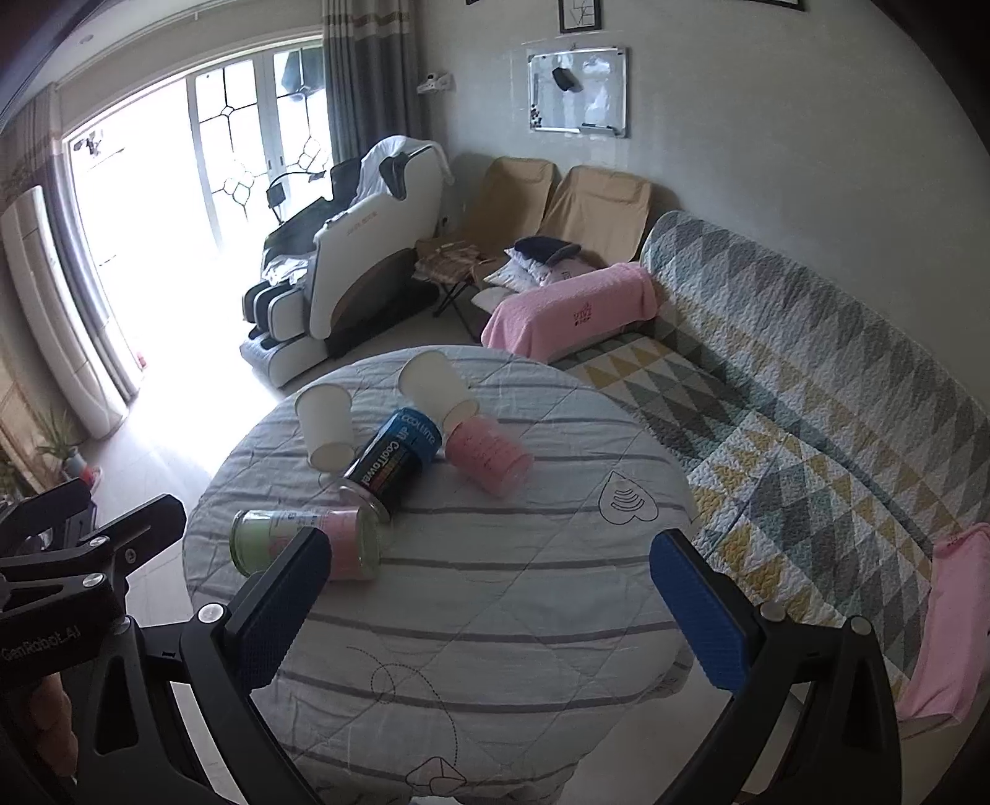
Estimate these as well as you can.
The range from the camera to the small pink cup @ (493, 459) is 14in.
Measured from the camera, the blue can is 15in away.
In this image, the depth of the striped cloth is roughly 11in.
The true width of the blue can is 2in.
